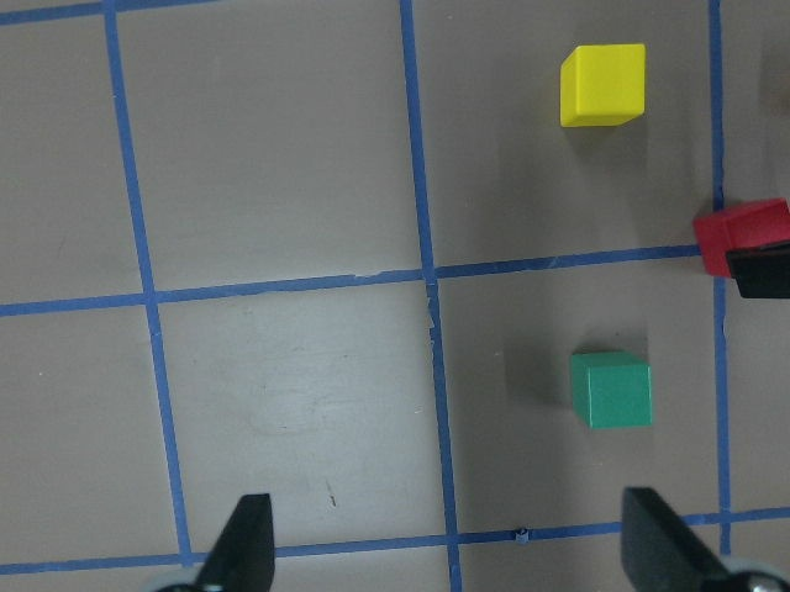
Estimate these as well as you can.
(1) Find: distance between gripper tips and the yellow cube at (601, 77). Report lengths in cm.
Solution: 36.1
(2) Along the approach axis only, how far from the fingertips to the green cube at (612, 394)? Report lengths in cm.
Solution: 28.2
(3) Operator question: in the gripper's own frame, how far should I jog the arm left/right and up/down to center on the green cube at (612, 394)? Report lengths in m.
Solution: right: 0.155; down: 0.048
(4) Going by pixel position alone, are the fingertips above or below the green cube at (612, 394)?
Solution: below
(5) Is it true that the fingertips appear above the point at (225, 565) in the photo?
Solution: yes
